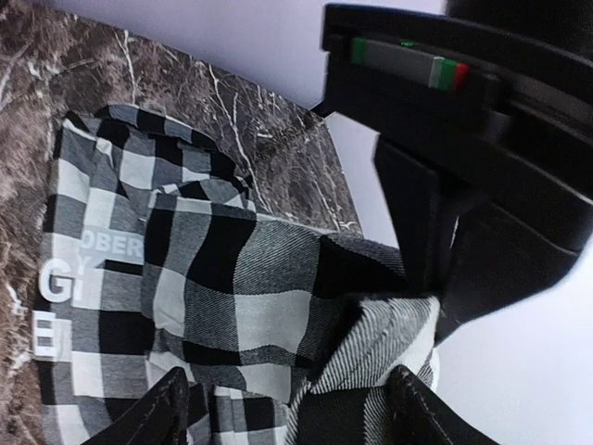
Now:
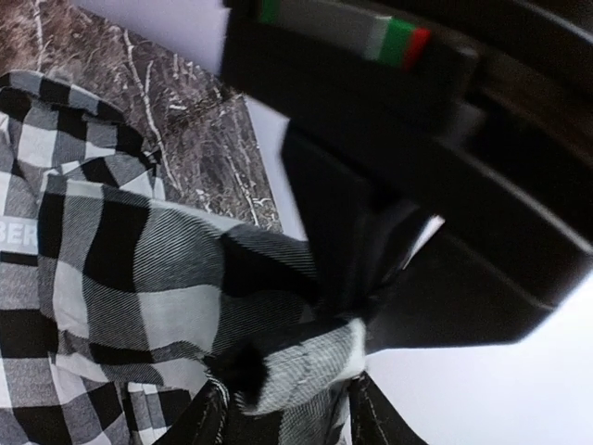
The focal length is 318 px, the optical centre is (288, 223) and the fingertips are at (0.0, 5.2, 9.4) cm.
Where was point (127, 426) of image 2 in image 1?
[209, 428]
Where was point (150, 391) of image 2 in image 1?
[236, 396]
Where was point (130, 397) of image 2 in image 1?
[216, 400]
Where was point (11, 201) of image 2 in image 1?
[116, 217]
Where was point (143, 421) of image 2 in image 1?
[225, 423]
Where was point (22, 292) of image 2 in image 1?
[124, 297]
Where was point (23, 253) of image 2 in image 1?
[126, 262]
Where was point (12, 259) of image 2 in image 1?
[115, 267]
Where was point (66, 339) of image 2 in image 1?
[161, 337]
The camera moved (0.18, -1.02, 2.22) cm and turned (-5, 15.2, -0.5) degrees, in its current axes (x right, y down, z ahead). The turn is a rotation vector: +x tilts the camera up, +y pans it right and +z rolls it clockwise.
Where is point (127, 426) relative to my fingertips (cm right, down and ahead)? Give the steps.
Match in image 1: (209, 428)
Lens distortion: too large to triangulate
Depth by eye ~ 22.3 cm
Right of the camera ~ -14.7 cm
Down from the camera ~ 18.6 cm
Offset = (right, down, depth) - fingertips = (-14.7, 18.6, 22.3) - (0.0, 5.2, 9.4) = (-14.7, 13.4, 12.9) cm
Between the fingers? no
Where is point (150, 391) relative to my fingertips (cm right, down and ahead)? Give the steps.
Match in image 1: (236, 396)
Lens distortion: too large to triangulate
Depth by eye ~ 25.7 cm
Right of the camera ~ -13.3 cm
Down from the camera ~ 16.2 cm
Offset = (right, down, depth) - fingertips = (-13.3, 16.2, 25.7) - (0.0, 5.2, 9.4) = (-13.3, 11.0, 16.3) cm
Between the fingers? no
